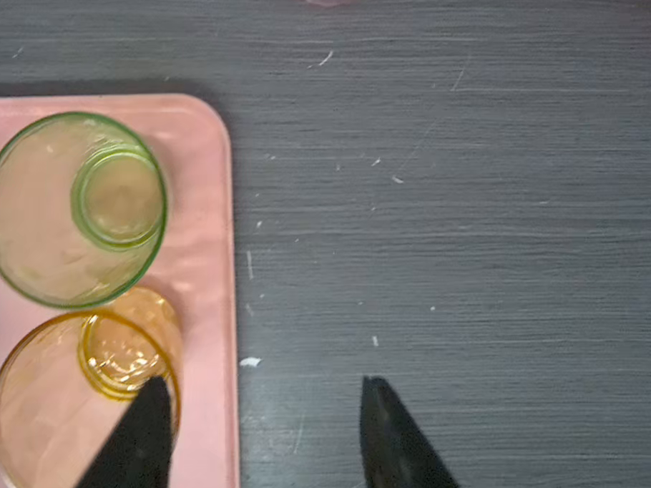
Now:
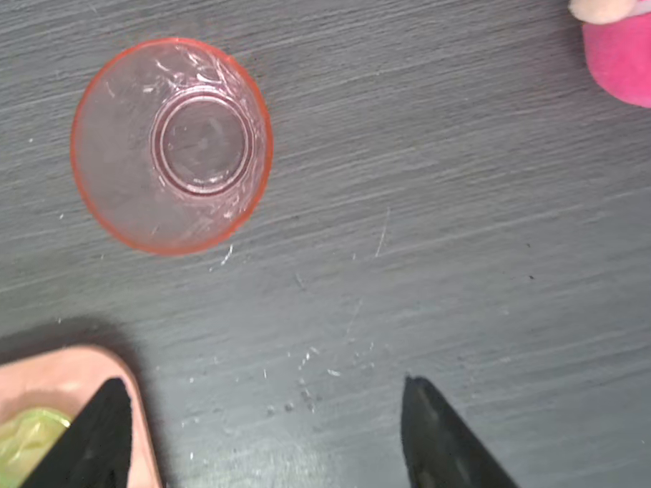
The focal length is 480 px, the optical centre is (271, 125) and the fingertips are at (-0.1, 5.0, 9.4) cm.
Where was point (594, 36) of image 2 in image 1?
out of view
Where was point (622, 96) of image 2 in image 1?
out of view
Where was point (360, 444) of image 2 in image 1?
[408, 246]
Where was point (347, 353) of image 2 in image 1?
[411, 166]
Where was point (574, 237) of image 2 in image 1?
[617, 115]
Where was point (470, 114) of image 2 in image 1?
out of view
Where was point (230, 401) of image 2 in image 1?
[303, 184]
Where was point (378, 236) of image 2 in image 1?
[457, 74]
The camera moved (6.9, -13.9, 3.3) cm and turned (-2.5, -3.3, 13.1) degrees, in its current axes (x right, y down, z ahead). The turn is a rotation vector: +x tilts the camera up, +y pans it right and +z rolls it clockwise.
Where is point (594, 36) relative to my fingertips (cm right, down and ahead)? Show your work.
Match in image 1: out of view, so can't triangulate
Depth by eye ~ 25.3 cm
Right of the camera ~ 17.1 cm
Down from the camera ~ -4.4 cm
From the fingertips = (right, down, depth) - fingertips = (17.1, -4.4, 25.3) - (-0.1, 5.0, 9.4) = (17.2, -9.4, 15.9) cm
Is that point where the fingertips would close? no
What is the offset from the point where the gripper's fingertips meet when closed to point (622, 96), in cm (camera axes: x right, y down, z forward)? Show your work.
Match in image 1: out of view, so can't triangulate
Depth by eye ~ 25.5 cm
Right of the camera ~ 18.7 cm
Down from the camera ~ -1.4 cm
From the fingertips = (right, down, depth) - fingertips = (18.7, -1.4, 25.5) - (-0.1, 5.0, 9.4) = (18.8, -6.4, 16.1) cm
Is that point where the fingertips would close? no
